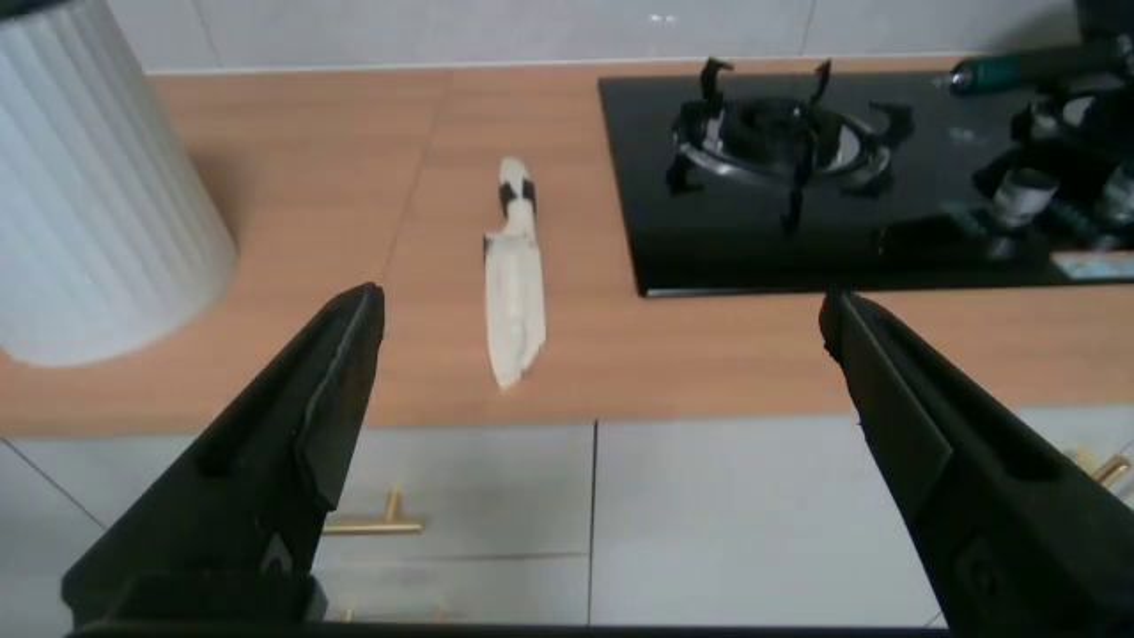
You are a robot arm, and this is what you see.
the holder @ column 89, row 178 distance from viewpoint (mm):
319
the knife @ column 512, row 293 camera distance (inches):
14.8
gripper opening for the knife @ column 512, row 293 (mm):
39
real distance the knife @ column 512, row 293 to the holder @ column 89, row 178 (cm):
24.5
